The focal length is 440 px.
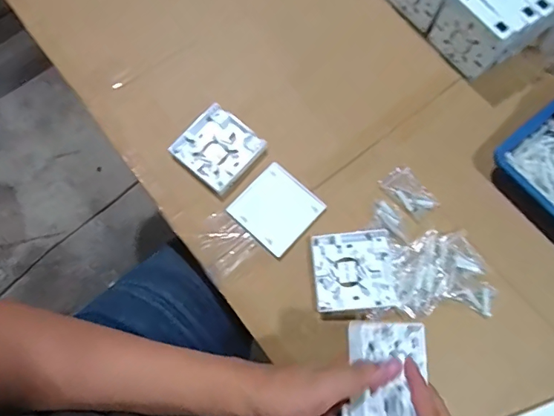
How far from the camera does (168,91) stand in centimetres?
58.9

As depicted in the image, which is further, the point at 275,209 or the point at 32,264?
the point at 32,264

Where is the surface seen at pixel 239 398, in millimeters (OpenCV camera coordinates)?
(-29, 148, 341)

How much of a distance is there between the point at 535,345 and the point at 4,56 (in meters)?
1.66

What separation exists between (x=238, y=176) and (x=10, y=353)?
11.69 inches

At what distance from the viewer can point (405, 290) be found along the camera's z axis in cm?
48.4

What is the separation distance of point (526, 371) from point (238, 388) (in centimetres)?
50.1

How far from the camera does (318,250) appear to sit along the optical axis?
1.657 feet

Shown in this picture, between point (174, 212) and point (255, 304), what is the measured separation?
0.488 feet

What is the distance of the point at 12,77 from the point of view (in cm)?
141.5

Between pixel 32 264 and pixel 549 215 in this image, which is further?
pixel 32 264

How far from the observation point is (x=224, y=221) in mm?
523

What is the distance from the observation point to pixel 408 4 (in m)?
0.60

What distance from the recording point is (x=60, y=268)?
4.011ft

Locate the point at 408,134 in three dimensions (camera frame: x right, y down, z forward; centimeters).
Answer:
(16.9, -9.4, 56.2)

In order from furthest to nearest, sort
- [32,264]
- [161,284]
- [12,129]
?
[12,129] > [32,264] > [161,284]

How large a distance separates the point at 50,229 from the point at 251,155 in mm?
957

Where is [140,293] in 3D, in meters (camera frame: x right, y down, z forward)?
(-0.153, 0.096, 0.493)

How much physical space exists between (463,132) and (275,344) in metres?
0.35

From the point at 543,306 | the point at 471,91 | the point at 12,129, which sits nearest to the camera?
the point at 471,91

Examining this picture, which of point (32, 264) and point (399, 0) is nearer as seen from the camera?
point (399, 0)

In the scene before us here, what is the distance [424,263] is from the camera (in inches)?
19.24

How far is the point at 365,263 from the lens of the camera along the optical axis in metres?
0.49
